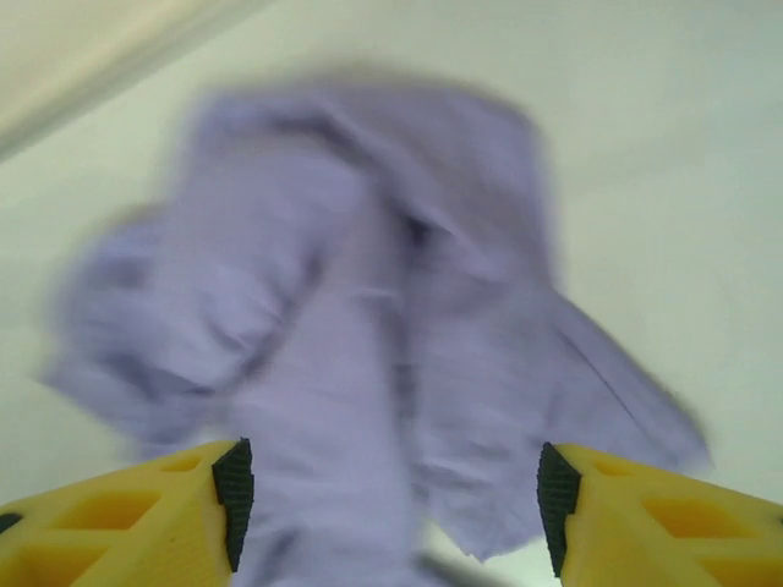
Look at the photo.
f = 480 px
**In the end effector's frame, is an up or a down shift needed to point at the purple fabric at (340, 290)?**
down

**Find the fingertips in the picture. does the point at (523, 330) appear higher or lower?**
higher

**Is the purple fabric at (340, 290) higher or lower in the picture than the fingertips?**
higher

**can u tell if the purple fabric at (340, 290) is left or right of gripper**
left

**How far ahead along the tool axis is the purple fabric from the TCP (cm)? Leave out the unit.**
18.5

